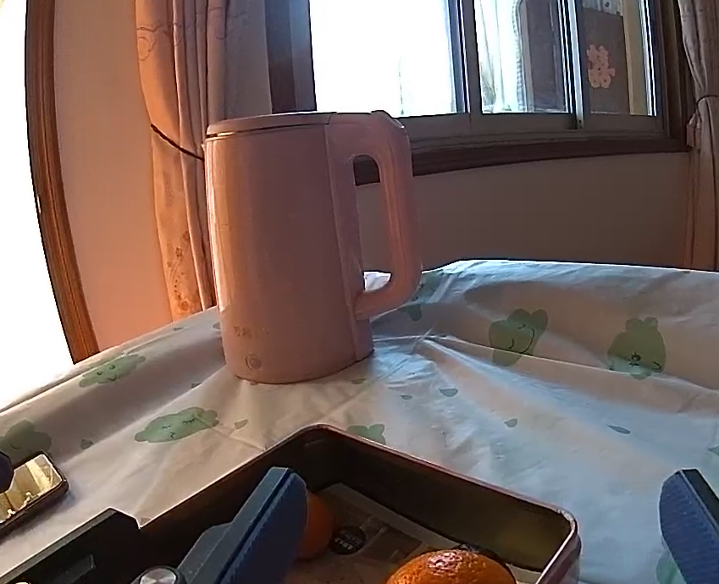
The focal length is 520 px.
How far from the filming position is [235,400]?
406 millimetres

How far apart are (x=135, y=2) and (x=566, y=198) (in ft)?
4.572

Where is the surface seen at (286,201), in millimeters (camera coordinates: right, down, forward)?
(-58, -70, 398)

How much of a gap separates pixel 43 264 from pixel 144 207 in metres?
0.258

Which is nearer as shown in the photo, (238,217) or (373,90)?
(238,217)

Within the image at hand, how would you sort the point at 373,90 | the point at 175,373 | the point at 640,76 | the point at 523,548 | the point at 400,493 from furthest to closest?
the point at 640,76, the point at 373,90, the point at 175,373, the point at 400,493, the point at 523,548

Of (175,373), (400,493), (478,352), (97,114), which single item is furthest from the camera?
(97,114)

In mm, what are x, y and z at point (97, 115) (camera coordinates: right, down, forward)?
(-548, -356, 921)

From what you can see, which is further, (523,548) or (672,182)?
(672,182)

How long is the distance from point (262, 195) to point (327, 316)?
111 mm

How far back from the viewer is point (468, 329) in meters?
0.420

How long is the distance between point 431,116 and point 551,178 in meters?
0.469

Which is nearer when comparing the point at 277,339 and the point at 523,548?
the point at 523,548

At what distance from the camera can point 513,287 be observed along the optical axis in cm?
42.1

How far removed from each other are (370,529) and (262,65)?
1050 millimetres

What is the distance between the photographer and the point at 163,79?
0.903m

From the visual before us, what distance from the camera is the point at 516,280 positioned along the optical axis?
0.423m

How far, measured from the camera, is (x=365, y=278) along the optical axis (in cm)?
48.8

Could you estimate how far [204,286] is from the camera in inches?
39.32

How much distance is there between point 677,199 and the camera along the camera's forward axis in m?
1.931

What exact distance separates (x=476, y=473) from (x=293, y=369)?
0.199 meters

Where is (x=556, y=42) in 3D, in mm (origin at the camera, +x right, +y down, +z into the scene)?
(661, -922, 1632)

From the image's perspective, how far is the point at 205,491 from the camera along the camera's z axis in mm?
217
